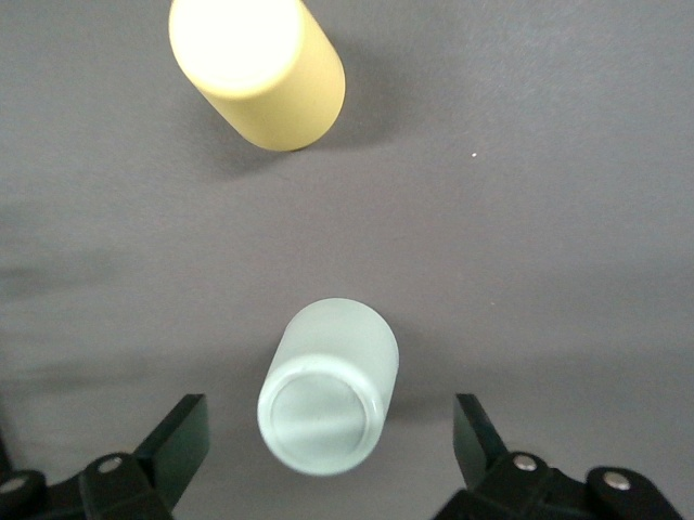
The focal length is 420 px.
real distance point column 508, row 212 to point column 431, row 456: 16.4 cm.
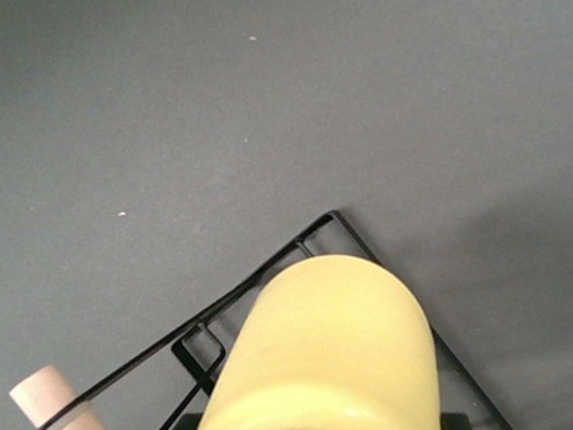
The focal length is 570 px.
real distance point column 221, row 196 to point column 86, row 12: 13.2 cm.
